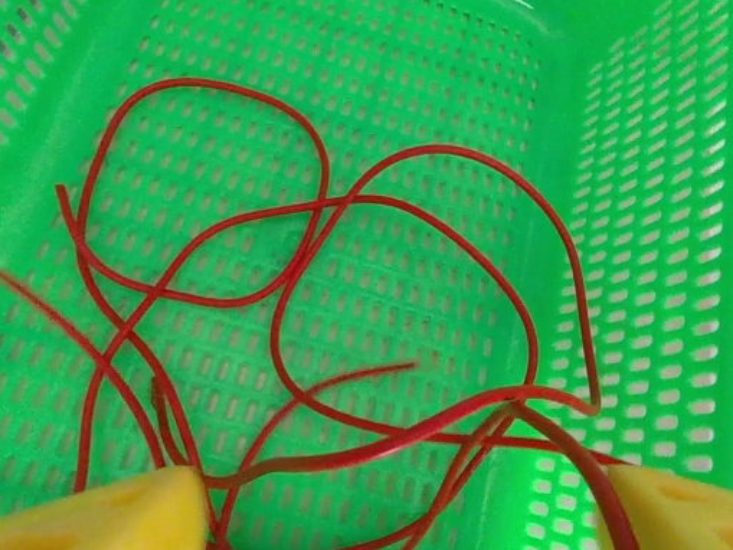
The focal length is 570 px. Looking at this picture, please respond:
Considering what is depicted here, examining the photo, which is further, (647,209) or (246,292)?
(246,292)

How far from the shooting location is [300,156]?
0.746 feet

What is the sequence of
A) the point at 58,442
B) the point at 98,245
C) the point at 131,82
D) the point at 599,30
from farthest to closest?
the point at 599,30, the point at 131,82, the point at 98,245, the point at 58,442

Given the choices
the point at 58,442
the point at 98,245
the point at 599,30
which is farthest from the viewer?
the point at 599,30

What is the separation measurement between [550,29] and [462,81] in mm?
54

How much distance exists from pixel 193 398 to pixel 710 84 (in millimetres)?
200

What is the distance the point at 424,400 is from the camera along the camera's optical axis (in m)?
0.205

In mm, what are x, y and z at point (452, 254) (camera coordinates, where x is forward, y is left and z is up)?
(225, -34, 8)

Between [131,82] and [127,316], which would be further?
[131,82]

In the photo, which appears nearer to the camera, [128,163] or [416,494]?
[416,494]

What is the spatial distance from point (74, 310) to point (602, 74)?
0.748 feet

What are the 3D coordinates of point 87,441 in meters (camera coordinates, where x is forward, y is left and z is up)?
(0.182, 0.089, -0.053)

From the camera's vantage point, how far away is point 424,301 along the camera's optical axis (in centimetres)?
21.7

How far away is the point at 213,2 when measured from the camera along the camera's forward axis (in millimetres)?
242

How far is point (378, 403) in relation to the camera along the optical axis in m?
0.202

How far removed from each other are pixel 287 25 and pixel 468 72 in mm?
82

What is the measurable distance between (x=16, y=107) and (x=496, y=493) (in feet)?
0.703

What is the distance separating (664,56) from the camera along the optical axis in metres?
0.205

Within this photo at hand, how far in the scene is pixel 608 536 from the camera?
87 millimetres

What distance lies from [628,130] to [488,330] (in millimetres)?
92

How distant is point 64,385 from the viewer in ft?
0.618

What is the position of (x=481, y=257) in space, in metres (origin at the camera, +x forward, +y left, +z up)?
(0.220, -0.045, 0.007)

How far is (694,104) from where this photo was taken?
183 millimetres
